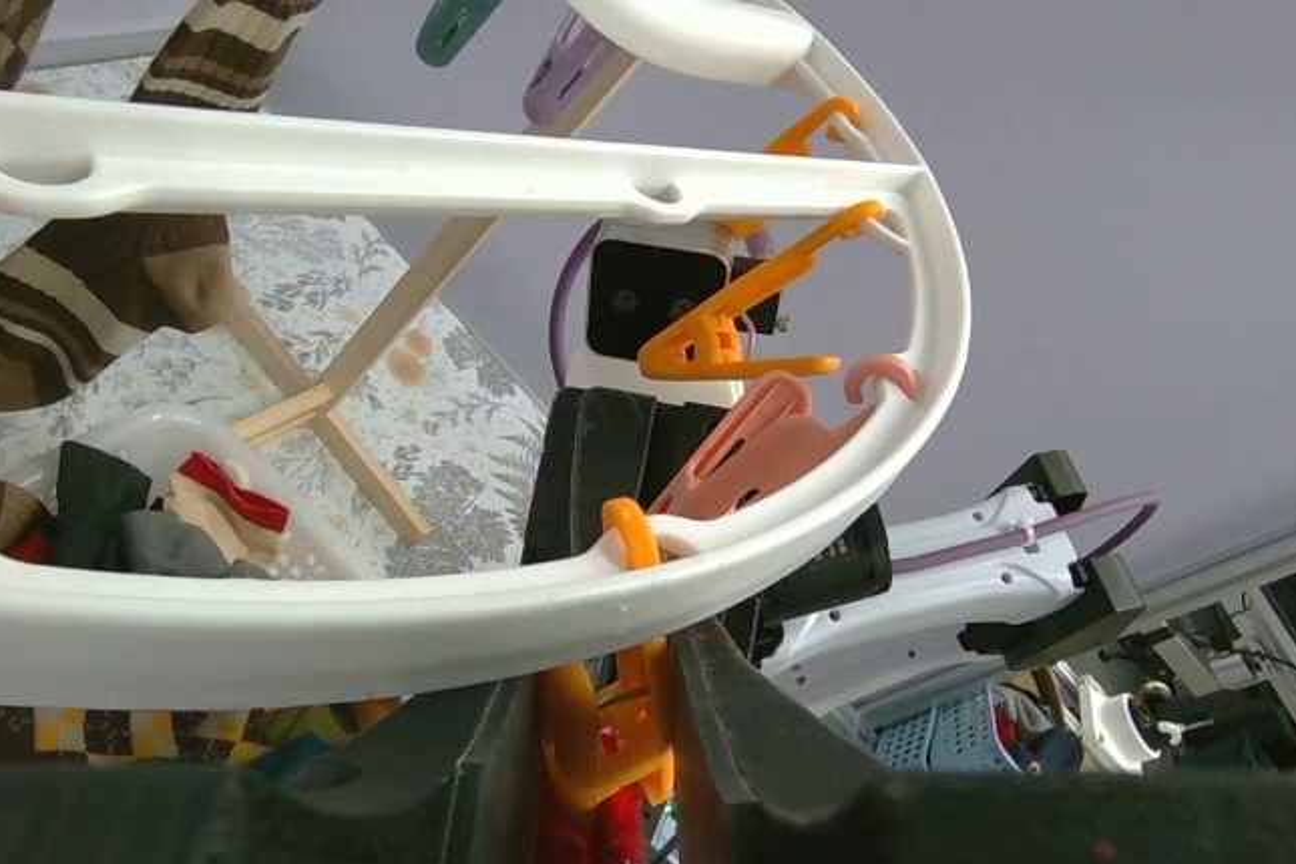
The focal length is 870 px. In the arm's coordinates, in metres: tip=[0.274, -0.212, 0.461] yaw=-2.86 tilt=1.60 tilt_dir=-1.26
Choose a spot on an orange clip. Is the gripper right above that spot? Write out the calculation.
Orange clip: pixel (611, 724)
Spot straight below the gripper: (610, 600)
Offset right in the image ~ -0.008 m
Offset up in the image ~ -0.031 m
Image right, in the arm's axes = (cos(yaw), sin(yaw)) = (cos(-2.86), sin(-2.86)) = (-0.961, -0.278)
Image up, in the arm's axes = (-sin(yaw), cos(yaw)) = (0.278, -0.961)
Move = offset right * image right + offset up * image up = -0.008 * (-0.961, -0.278) + (-0.031) * (0.278, -0.961) = (-0.001, 0.032) m
Goal = tip + move = (0.274, -0.212) + (-0.001, 0.032) = (0.273, -0.180) m
Length of the move = sqrt((-0.001)**2 + 0.032**2) = 0.032 m
Lined up (within 0.02 m)? 0.032 >= 0.02, so no
